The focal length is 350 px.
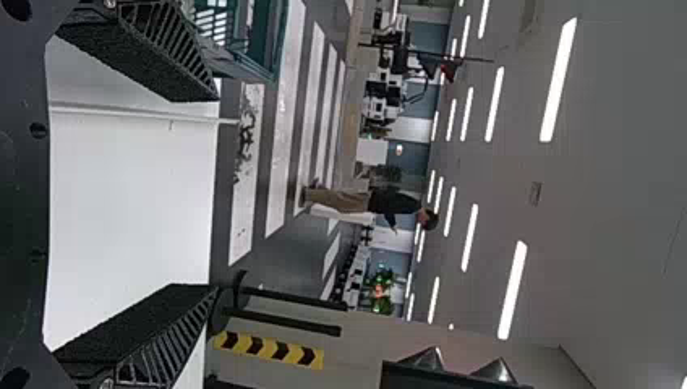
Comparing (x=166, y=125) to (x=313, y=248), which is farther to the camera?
(x=313, y=248)

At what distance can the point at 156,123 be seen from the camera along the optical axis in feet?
1.58

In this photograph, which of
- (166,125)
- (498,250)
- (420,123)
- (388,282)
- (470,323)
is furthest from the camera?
(420,123)

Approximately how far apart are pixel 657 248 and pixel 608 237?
0.46 metres

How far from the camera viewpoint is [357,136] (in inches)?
311.93

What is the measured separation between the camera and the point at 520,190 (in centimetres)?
431.5

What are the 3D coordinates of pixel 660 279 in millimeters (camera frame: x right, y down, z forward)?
(1834, 503, 2018)

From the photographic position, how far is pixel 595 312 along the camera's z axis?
2.53 metres

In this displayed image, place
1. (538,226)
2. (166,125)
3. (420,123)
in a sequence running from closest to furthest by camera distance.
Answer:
(166,125), (538,226), (420,123)

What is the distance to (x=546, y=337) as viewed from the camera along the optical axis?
3.15 metres

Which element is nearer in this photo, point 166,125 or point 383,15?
point 166,125

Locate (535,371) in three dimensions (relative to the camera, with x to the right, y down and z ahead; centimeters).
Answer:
(141.0, 131.9, 256.0)

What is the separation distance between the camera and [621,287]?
2313mm

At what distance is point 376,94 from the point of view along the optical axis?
29.663 feet

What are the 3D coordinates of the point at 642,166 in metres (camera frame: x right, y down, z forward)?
(1.966, -0.177, 2.290)

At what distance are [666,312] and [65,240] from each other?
269.2 cm

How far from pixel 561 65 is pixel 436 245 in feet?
21.57

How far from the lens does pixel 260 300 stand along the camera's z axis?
3.12 meters

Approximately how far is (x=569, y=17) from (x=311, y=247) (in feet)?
14.55

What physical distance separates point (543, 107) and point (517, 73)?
4.574 ft

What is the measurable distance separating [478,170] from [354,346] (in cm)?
483.1

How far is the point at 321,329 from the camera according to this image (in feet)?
7.78

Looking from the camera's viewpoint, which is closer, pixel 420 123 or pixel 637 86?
pixel 637 86
